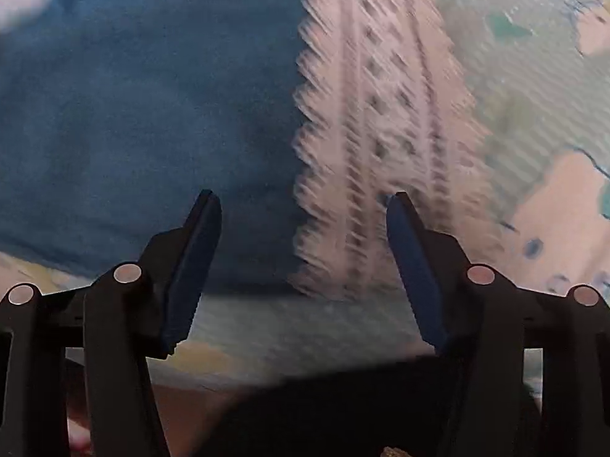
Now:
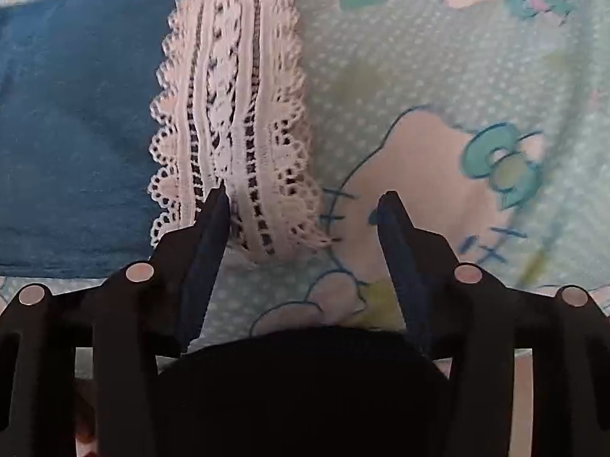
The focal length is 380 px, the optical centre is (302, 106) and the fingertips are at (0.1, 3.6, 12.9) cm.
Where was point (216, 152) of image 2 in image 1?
[385, 163]
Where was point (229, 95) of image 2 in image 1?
[400, 103]
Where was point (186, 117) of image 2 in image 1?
[341, 117]
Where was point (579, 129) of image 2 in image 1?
out of view
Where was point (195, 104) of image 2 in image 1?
[351, 104]
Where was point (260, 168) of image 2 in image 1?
[448, 187]
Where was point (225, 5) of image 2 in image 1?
[373, 3]
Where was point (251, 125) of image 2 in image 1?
[434, 141]
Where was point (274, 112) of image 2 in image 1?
[454, 130]
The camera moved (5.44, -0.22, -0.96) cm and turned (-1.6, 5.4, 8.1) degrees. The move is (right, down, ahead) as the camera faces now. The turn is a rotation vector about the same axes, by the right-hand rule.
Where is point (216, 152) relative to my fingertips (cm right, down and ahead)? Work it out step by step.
Match in image 1: (385, 163)
Lens distortion: small
Corrected for the turn = (385, 163) rotated by (1.6, -5.4, -8.1) degrees = (354, 142)
Shift in x = 354 - 216 = 138 px
Pixels from centre = 354 - 302 = 52 px
Depth = (focal length * move right - pixels from centre * move ahead) / shift = (380 * 5.44 - 52 * (-0.96)) / 138 = (2067.2 - (-49.92)) / 138 = 2117.12 / 138 = 15.3 cm
Right of the camera = (x - centre x) * depth / focal length = (216 - 302) * 15.3 / 380 = -3.5 cm
Down from the camera = (y - centre y) * depth / focal length = (152 - 106) * 15.3 / 380 = 1.9 cm
Offset = (right, down, depth) - fingertips = (-3.5, 1.9, 15.3) - (0.1, 3.6, 12.9) = (-3.6, -1.7, 2.4) cm
Would the fingertips close on that exact spot? no
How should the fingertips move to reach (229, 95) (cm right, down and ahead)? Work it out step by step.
Match in image 1: (400, 103)
Lens distortion: small
Corrected for the turn = (400, 103) rotated by (1.6, -5.4, -8.1) degrees = (361, 82)
Shift in x = 361 - 229 = 132 px
Pixels from centre = 361 - 302 = 59 px
Depth = (focal length * move right - pixels from centre * move ahead) / shift = (380 * 5.44 - 59 * (-0.96)) / 132 = (2067.2 - (-56.64)) / 132 = 2123.84 / 132 = 16.1 cm
Right of the camera = (x - centre x) * depth / focal length = (229 - 302) * 16.1 / 380 = -3.1 cm
Down from the camera = (y - centre y) * depth / focal length = (95 - 106) * 16.1 / 380 = -0.5 cm
Offset = (right, down, depth) - fingertips = (-3.1, -0.5, 16.1) - (0.1, 3.6, 12.9) = (-3.2, -4.1, 3.2) cm
Would the fingertips close on that exact spot? no
